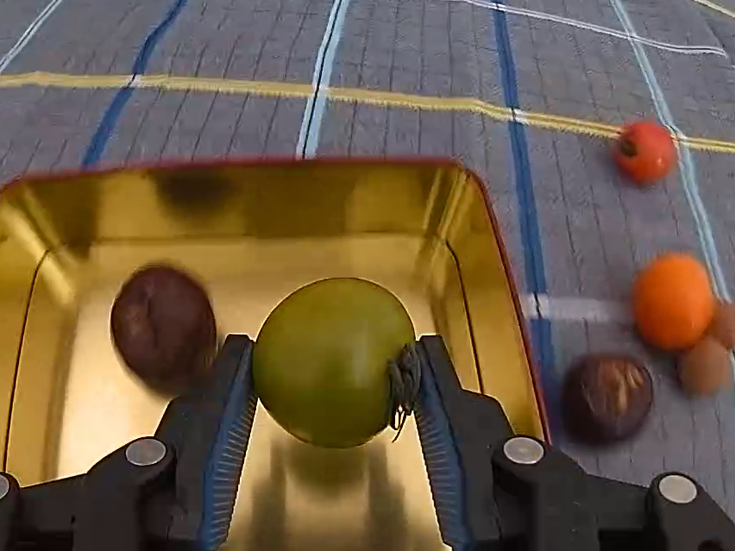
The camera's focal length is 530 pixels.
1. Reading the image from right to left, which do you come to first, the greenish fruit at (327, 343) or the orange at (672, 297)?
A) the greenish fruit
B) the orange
B) the orange
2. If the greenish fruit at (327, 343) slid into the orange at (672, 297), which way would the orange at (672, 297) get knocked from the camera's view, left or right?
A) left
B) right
B) right
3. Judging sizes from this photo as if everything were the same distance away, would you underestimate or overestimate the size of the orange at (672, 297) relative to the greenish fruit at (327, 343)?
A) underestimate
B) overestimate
A) underestimate
